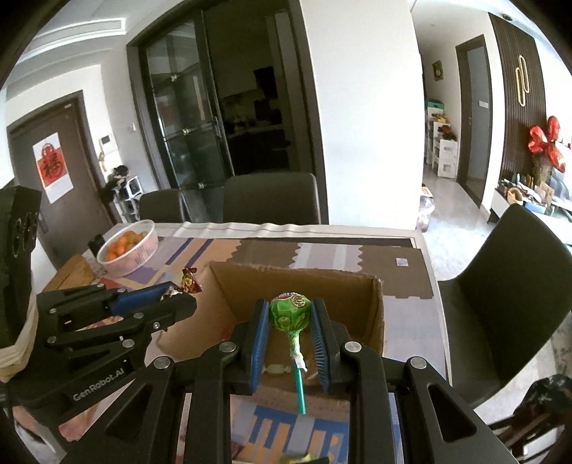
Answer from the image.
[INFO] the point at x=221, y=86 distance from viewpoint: 131.8 cm
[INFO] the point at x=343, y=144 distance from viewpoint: 113.2 cm
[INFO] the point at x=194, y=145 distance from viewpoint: 155.7 cm
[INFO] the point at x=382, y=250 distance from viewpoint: 49.7 cm
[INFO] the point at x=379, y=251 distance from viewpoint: 49.6 cm
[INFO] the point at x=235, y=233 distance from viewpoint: 65.2 cm
